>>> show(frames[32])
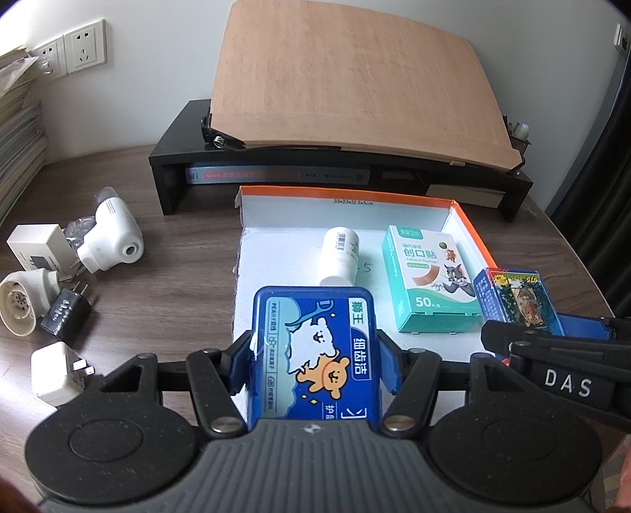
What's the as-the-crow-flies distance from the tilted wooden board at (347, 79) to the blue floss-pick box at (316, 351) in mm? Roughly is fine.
296 mm
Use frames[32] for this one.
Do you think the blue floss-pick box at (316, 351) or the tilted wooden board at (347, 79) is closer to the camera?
The blue floss-pick box
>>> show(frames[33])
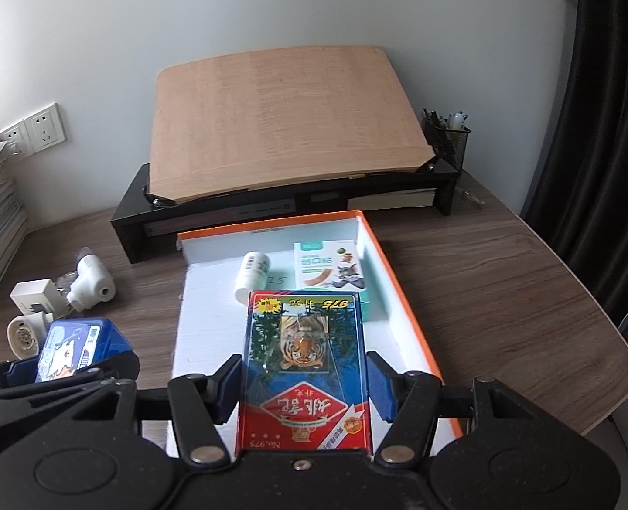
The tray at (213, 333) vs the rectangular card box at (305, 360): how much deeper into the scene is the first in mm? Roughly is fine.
185 mm
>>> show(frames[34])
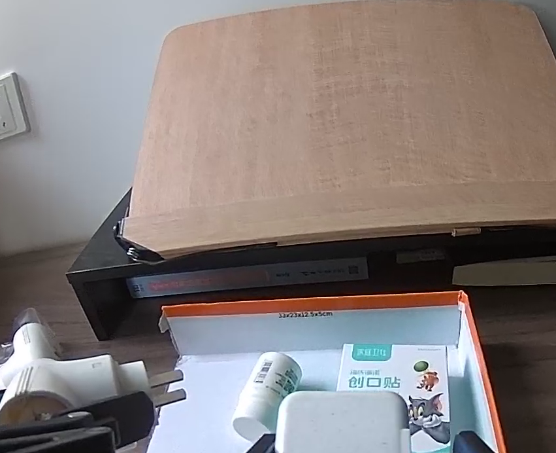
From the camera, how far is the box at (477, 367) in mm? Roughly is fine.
263 mm
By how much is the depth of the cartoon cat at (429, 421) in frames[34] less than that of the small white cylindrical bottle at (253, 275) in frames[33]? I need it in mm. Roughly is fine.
87 mm
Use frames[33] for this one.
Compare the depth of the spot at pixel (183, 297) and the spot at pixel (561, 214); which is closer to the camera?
The spot at pixel (183, 297)
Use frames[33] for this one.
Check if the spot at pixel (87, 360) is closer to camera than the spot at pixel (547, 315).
Yep
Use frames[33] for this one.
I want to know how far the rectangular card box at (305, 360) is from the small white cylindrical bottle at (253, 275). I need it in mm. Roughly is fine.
214 mm
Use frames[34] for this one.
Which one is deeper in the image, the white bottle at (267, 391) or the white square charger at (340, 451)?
The white bottle
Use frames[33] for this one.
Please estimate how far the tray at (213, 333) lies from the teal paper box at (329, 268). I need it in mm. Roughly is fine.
137 mm
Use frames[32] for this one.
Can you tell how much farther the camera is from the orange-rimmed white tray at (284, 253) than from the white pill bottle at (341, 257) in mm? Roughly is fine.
39 mm
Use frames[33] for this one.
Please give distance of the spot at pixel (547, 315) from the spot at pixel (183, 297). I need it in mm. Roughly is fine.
435 mm
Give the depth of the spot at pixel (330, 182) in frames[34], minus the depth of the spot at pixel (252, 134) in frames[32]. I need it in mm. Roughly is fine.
132 mm
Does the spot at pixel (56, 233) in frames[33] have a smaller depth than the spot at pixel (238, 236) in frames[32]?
Nope
